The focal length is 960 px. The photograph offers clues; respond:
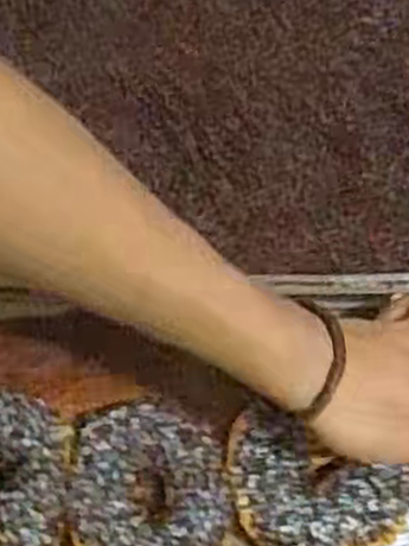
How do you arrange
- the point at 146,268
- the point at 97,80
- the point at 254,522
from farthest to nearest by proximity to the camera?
1. the point at 97,80
2. the point at 254,522
3. the point at 146,268

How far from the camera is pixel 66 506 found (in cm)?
50.9

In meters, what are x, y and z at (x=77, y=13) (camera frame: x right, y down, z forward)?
(-0.080, -0.164, 0.591)

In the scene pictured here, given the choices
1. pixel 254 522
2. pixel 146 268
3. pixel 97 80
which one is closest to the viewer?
pixel 146 268

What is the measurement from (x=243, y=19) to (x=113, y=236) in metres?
0.271

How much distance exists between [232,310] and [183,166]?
19.7 centimetres

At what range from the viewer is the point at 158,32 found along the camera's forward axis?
589 millimetres

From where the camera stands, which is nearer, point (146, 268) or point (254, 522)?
point (146, 268)

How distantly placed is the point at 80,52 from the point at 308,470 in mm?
282

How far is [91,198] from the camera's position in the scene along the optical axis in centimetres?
36.5

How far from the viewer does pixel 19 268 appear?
1.216 ft

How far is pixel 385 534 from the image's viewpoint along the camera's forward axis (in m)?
0.517

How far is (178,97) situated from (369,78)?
4.64 inches

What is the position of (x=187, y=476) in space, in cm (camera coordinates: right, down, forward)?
(-0.9, 10.7, 51.7)

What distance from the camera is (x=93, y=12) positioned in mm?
590

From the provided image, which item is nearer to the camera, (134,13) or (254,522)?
(254,522)

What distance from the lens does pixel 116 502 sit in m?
0.510

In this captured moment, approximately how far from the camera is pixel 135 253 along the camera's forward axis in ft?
1.230

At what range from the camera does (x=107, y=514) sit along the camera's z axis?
1.667 feet

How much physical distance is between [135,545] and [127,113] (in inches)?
9.83

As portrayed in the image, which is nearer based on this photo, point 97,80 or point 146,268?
point 146,268

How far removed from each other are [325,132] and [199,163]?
79 millimetres

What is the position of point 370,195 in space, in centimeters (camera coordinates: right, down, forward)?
(9.9, -4.7, 57.5)
